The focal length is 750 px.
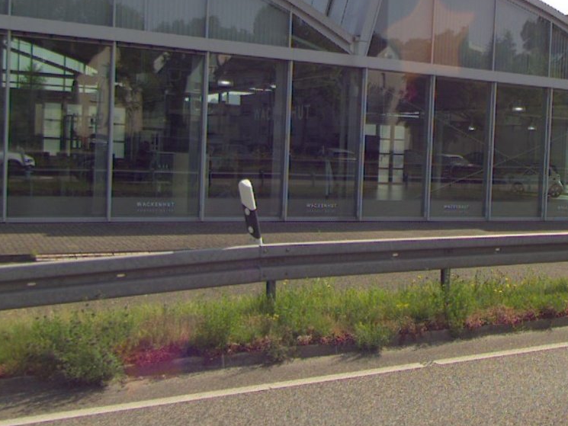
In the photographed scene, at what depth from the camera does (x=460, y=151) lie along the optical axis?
4504cm

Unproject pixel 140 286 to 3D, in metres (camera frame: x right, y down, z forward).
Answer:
(-1.13, 0.56, 6.05)

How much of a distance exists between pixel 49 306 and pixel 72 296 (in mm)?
725

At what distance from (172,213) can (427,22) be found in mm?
7942

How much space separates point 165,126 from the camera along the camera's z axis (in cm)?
3197

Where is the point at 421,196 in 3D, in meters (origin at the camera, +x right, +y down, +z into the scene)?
(3.55, -0.40, 19.03)

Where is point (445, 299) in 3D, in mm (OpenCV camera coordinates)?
(1526, 783, 7044)

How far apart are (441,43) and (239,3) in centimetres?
565

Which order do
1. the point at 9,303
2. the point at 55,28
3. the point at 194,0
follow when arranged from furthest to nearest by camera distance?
the point at 194,0, the point at 55,28, the point at 9,303

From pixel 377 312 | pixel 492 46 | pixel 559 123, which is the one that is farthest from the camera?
pixel 559 123

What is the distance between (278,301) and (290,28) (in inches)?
524

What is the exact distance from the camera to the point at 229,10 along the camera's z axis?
16692mm

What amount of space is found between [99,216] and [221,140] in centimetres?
1340

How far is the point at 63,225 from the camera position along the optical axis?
47.7 feet

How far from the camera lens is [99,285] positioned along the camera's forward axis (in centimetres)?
588

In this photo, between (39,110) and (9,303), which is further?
(39,110)

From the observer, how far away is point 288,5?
1724cm

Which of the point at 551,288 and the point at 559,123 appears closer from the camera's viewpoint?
the point at 551,288

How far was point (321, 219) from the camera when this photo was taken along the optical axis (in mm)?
17587

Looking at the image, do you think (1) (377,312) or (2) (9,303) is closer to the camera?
(2) (9,303)

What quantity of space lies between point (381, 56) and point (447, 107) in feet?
47.5

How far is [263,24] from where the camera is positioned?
17101 millimetres

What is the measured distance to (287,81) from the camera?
1732cm
